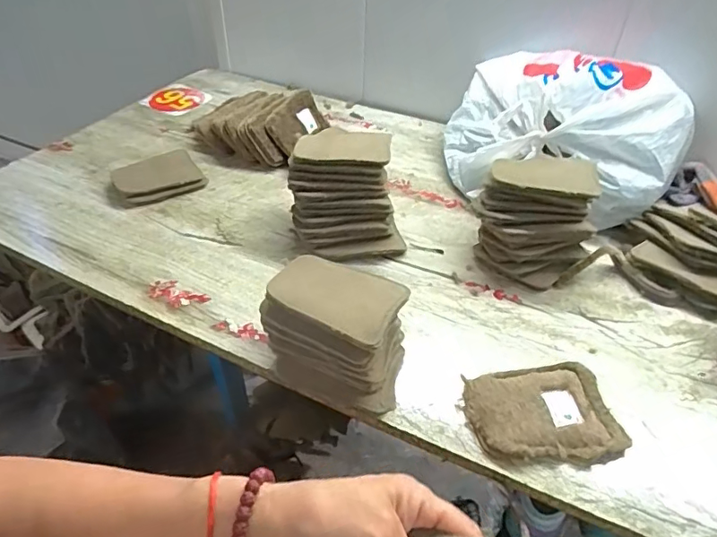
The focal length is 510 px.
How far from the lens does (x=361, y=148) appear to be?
0.605m

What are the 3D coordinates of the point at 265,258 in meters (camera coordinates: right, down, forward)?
(-0.117, -0.012, 0.643)

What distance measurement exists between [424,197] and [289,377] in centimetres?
37.3

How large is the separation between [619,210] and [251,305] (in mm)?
484

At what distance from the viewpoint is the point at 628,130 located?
65.9 cm

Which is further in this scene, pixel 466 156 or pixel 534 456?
pixel 466 156

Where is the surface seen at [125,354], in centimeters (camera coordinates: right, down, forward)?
(-43.5, 16.1, 95.0)

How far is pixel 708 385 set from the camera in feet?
1.676

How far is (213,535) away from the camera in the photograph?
0.902 ft

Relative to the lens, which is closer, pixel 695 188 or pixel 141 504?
pixel 141 504

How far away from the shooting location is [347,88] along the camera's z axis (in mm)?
1345

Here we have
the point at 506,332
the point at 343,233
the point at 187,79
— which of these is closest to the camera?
the point at 506,332

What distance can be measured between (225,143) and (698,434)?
72.3cm

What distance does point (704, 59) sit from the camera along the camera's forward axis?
0.793 metres

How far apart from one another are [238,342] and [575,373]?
1.105 ft

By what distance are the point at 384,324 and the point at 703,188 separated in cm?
60.0

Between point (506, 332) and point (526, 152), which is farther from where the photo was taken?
point (526, 152)

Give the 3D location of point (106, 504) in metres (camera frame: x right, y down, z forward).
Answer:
(-0.139, 0.129, 0.277)

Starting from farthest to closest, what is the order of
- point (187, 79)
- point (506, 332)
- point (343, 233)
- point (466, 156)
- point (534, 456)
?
point (187, 79) > point (466, 156) > point (343, 233) > point (506, 332) > point (534, 456)

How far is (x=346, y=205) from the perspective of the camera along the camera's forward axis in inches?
24.57

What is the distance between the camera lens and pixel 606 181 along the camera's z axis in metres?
0.648

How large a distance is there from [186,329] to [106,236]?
0.221m

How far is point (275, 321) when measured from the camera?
18.07 inches
